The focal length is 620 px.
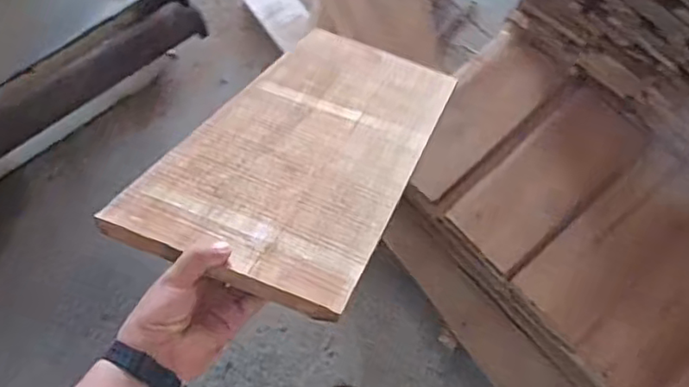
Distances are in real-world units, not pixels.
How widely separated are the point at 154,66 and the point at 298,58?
3.652 feet

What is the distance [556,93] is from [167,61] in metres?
1.102

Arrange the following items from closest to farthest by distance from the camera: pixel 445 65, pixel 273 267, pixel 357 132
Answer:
1. pixel 273 267
2. pixel 357 132
3. pixel 445 65

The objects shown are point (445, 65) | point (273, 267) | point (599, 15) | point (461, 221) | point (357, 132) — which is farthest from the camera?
point (445, 65)

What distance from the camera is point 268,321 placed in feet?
5.147

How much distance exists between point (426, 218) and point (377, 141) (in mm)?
737

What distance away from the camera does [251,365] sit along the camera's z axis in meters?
1.537

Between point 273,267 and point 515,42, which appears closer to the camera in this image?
point 273,267

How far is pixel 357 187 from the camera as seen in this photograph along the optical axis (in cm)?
67.1

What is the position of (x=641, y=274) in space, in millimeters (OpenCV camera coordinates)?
(635, 173, 1328)

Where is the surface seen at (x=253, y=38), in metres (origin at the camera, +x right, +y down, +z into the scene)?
(-0.275, -0.468, 1.874)

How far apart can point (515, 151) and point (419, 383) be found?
1.934 feet

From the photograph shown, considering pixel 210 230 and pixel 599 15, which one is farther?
pixel 599 15

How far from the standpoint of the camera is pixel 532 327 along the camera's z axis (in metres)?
1.397

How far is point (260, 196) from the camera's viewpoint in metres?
0.629

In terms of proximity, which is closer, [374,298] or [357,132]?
[357,132]

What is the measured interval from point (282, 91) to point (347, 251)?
10.91 inches

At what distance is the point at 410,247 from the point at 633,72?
2.068 ft

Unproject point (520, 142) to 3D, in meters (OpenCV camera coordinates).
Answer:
(0.407, -0.117, 1.438)

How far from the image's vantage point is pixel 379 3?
1.797 metres

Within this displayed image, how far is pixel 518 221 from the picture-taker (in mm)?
1414

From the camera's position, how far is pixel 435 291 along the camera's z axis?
1.467 metres

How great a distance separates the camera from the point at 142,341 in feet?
1.647
